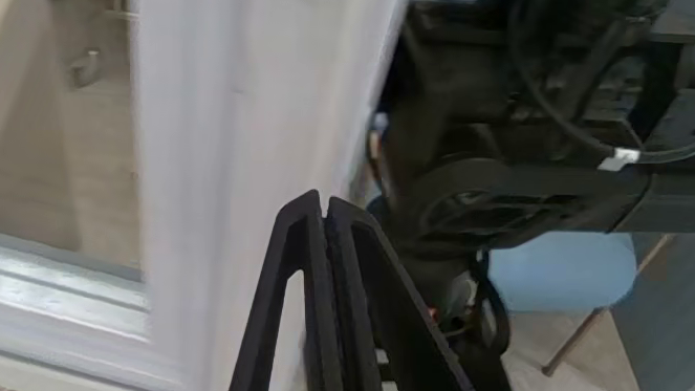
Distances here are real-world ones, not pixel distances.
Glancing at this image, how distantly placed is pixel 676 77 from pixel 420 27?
145 millimetres

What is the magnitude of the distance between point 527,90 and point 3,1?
42.9cm

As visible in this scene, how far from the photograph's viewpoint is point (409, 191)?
0.419 metres

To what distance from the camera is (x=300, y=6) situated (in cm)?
15.9

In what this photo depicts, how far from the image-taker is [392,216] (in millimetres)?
432

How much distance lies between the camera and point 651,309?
5.094 feet

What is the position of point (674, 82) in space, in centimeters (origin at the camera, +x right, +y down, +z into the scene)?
(17.5, -6.0, 39.8)

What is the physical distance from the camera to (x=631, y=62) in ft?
1.269

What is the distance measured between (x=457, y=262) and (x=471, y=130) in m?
0.110

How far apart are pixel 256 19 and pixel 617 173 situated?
1.072 ft

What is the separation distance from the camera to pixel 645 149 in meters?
0.419

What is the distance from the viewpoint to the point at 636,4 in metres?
0.353

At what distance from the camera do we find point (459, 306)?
50.6 centimetres

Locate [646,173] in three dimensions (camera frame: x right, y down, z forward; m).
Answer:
(0.180, -0.012, 0.442)

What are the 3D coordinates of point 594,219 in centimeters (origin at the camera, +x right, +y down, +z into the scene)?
(15.4, 1.6, 45.2)

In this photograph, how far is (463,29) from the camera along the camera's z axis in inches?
14.58
